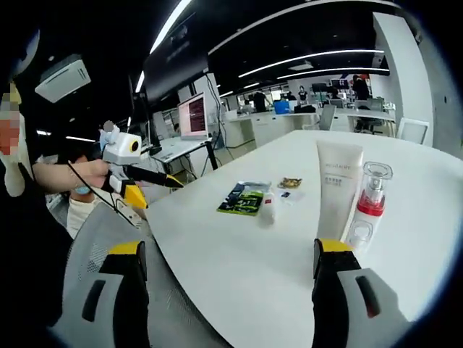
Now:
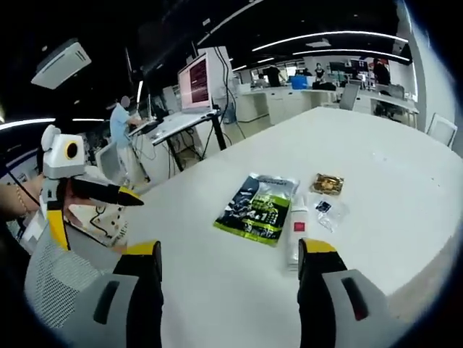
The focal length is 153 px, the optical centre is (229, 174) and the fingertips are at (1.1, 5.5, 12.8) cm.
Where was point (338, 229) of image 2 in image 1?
[295, 205]
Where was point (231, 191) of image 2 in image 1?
[225, 192]
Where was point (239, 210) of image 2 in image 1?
[232, 201]
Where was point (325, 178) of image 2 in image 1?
[289, 180]
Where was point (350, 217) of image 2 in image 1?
[305, 199]
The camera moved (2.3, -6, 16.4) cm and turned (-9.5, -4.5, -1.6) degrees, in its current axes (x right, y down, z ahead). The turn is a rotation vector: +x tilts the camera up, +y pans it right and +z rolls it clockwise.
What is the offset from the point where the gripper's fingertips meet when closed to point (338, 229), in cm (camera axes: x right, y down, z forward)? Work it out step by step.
Same point in image 1: (295, 205)
Lens distortion: too large to triangulate
Estimated depth: about 17.7 cm
Right of the camera: about 16.4 cm
Down from the camera: about 8.3 cm
From the fingertips = (right, down, depth) - fingertips = (16.4, 8.3, 17.7) - (1.1, 5.5, 12.8) = (15.3, 2.8, 4.9) cm
Would the fingertips close on that exact spot? no
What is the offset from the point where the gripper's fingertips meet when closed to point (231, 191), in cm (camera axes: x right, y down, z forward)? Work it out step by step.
Same point in image 1: (225, 192)
Lens distortion: too large to triangulate
Estimated depth: about 33.0 cm
Right of the camera = (x - centre x) * depth / focal length = (231 - 229) * 33.0 / 153 = 0.4 cm
Down from the camera = (y - centre y) * depth / focal length = (191 - 174) * 33.0 / 153 = 3.7 cm
From the fingertips = (right, down, depth) - fingertips = (0.4, 3.7, 33.0) - (1.1, 5.5, 12.8) = (-0.7, -1.8, 20.2) cm
Would the fingertips close on that exact spot? no
